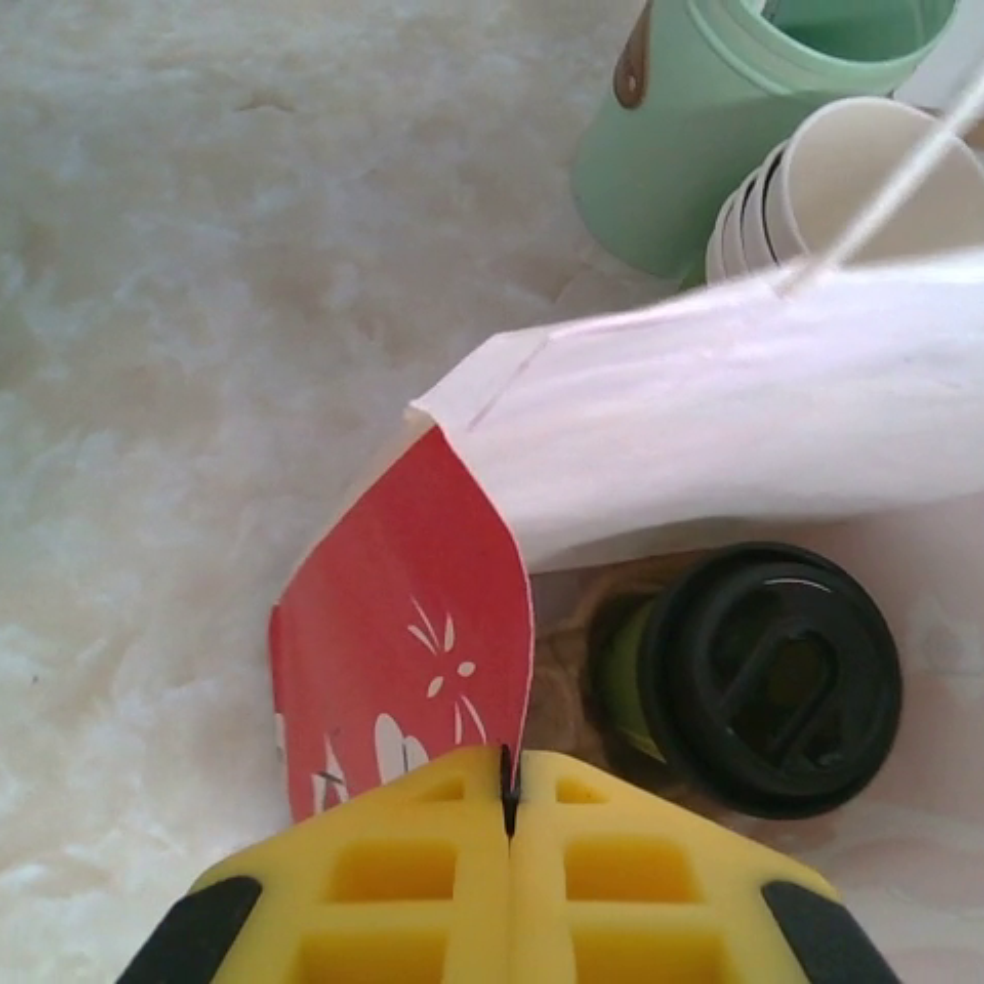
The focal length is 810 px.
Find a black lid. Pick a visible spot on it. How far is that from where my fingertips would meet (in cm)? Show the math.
Where the fingertips would meet: at (511, 793), depth ≈ 9.4 cm
Black lid: at (771, 671), depth ≈ 25.0 cm
Forward = object depth − fingertip depth = 25.0 − 9.4 = 15.6 cm
Right of the fingertips ≈ 8.2 cm
Down from the fingertips ≈ 1.9 cm
Distance = √(forward² + right² + down²) = √(15.6² + 8.2² + 1.9²) = 17.7 cm
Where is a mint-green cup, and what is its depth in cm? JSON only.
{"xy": [716, 83], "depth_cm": 30.8}
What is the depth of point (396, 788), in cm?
8.0
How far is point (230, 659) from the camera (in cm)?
34.1
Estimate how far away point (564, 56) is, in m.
0.45
